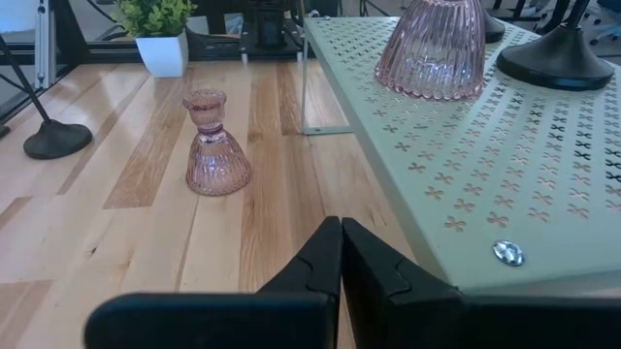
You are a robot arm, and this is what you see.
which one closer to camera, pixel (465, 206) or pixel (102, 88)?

pixel (465, 206)

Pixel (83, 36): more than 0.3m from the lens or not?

yes

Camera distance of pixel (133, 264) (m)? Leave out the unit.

0.250

